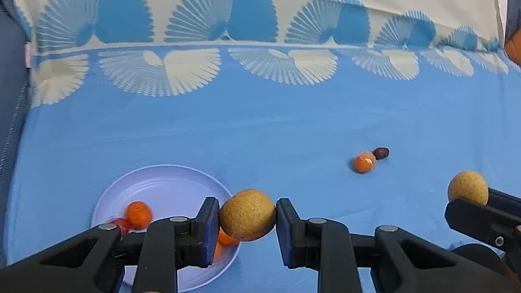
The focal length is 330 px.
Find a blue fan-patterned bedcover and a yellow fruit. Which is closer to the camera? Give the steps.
Blue fan-patterned bedcover: at (270, 113), depth ≈ 63.3 cm
Yellow fruit: at (248, 216), depth ≈ 13.4 cm
Depths: 13.4 < 63.3
Closer: yellow fruit
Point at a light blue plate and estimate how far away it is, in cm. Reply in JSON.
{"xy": [175, 190], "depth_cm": 45.9}
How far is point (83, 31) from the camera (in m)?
0.617
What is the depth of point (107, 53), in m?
0.664
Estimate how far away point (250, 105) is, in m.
0.641
